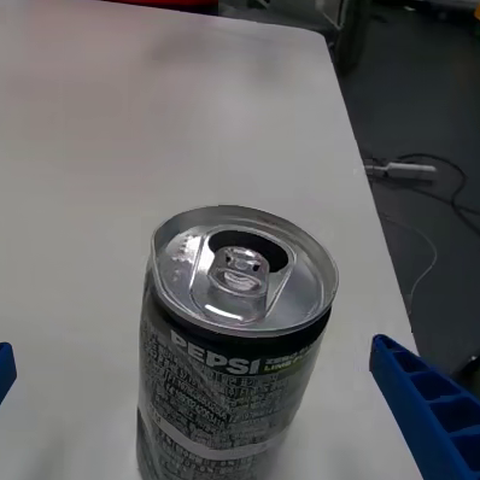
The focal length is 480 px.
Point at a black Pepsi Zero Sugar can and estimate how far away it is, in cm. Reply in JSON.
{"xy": [232, 328], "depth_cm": 11.3}
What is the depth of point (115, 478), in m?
0.179
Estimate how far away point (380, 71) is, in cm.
341.6
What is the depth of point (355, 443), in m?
0.201
